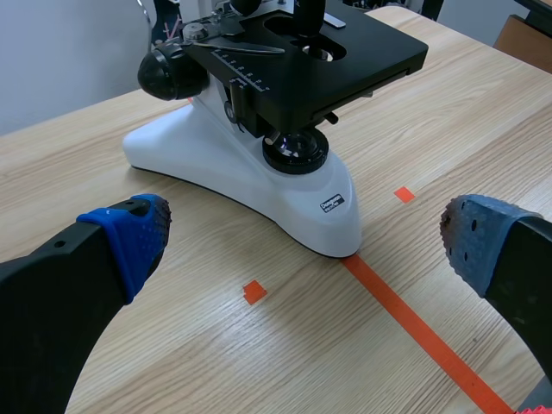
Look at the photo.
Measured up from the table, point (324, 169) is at 7.0cm.
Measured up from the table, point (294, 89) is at 18.4cm.
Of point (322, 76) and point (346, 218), point (346, 218) is lower.
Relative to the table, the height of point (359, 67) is 18.5cm.
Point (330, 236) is 3.8cm above the table.
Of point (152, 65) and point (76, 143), point (152, 65) is higher.
